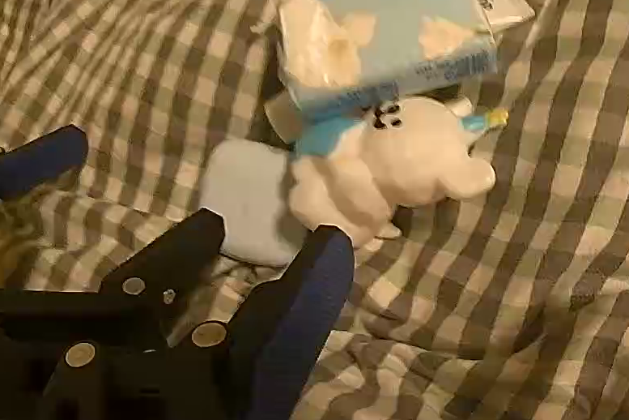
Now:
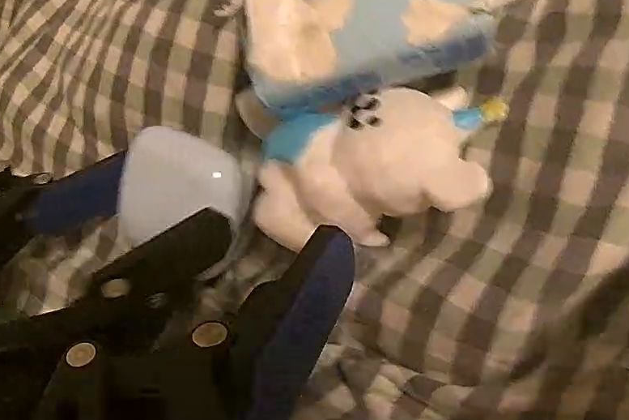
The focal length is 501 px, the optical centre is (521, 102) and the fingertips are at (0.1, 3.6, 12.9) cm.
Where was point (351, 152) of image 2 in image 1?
[376, 148]
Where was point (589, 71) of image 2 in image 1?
[577, 85]
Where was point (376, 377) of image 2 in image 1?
[387, 355]
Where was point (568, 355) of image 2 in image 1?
[562, 326]
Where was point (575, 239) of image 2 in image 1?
[565, 224]
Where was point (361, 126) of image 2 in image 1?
[385, 127]
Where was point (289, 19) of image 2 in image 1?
[320, 36]
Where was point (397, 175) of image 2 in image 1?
[415, 168]
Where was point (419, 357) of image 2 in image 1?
[430, 337]
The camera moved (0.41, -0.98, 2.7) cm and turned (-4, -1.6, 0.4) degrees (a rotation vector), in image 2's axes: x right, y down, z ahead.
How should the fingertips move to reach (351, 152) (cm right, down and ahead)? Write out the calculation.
Same point in image 1: (376, 148)
Lens distortion: small
With the camera's turn undone = (376, 148) rotated by (4, 1.6, -0.4) degrees = (392, 114)
Disparity in x = 392 - 351 = 41 px
Pixels from centre = 392 - 521 = -129 px
Depth = (focal length · move right - pixels from centre · move ahead) / disparity = (501 · 0.41 - (-129) · 2.7) / 41 = (205.41 - (-348.3)) / 41 = 553.71 / 41 = 13.5 cm
Right of the camera ≈ -4.8 cm
Down from the camera ≈ 1.4 cm
Offset = (right, down, depth) - fingertips = (-4.8, 1.4, 13.5) - (0.1, 3.6, 12.9) = (-4.9, -2.2, 0.6) cm
Between the fingers? no
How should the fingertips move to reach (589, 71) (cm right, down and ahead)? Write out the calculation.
Same point in image 1: (577, 85)
Lens distortion: small
With the camera's turn undone = (577, 85) rotated by (4, 1.6, -0.4) degrees = (591, 49)
Disparity in y = 49 - 71 = -22 px
Pixels from centre = 49 - 102 = -53 px
Depth = (focal length · move down - pixels from centre · move ahead) / disparity = (501 · (-0.98) - (-53) · 2.7) / (-22) = (-490.98 - (-143.1)) / (-22) = -347.88 / (-22) = 15.8 cm
Right of the camera = (x - centre x) · depth / focal length = (589 - 521) · 15.8 / 501 = 2.1 cm
Down from the camera = (y - centre y) · depth / focal length = (71 - 102) · 15.8 / 501 = -1.0 cm
Offset = (right, down, depth) - fingertips = (2.1, -1.0, 15.8) - (0.1, 3.6, 12.9) = (2.0, -4.6, 2.9) cm
Between the fingers? no
